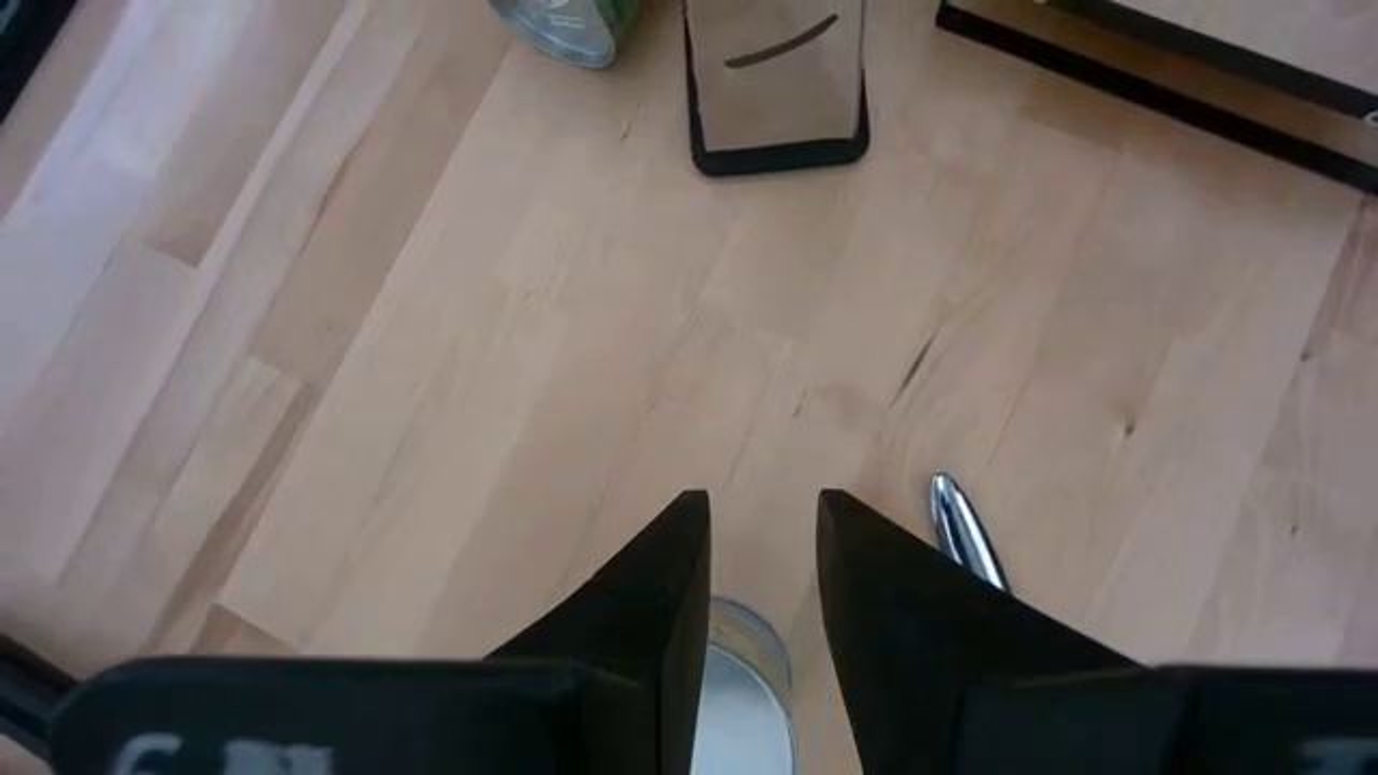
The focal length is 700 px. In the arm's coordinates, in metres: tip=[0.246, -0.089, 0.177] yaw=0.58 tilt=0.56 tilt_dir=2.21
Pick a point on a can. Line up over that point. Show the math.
Can: at (571, 44)
Going straight down, the gripper lands at: (738, 533)
Gap right in the picture ≈ -0.071 m
Gap up in the picture ≈ 0.213 m
Picture right, in the arm's axes = (cos(yaw), sin(yaw)) = (cos(0.58), sin(0.58)) = (0.836, 0.548)
Picture up, in the arm's axes = (-sin(yaw), cos(yaw)) = (-0.548, 0.836)
Move = gap right · picture right + gap up · picture up = -0.071 · (0.836, 0.548) + 0.213 · (-0.548, 0.836) = (-0.176, 0.139) m
New position = tip + move = (0.246, -0.089) + (-0.176, 0.139) = (0.070, 0.050) m
Distance to move = √((-0.176)² + 0.139²) = 0.224 m
Lined up before moving (within 0.02 m)? 0.224 ≥ 0.02, so no
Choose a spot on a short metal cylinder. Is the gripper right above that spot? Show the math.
Short metal cylinder: at (735, 720)
Going straight down, the gripper lands at: (738, 533)
Gap right in the picture ≈ -0.002 m
Gap up in the picture ≈ -0.057 m
Picture right, in the arm's axes = (cos(yaw), sin(yaw)) = (cos(0.58), sin(0.58)) = (0.836, 0.548)
Picture up, in the arm's axes = (-sin(yaw), cos(yaw)) = (-0.548, 0.836)
Move = gap right · picture right + gap up · picture up = -0.002 · (0.836, 0.548) + (-0.057) · (-0.548, 0.836) = (0.030, -0.049) m
New position = tip + move = (0.246, -0.089) + (0.030, -0.049) = (0.276, -0.138) m
Distance to move = √(0.030² + (-0.049)²) = 0.057 m
Lined up (within 0.02 m)? 0.057 ≥ 0.02, so no
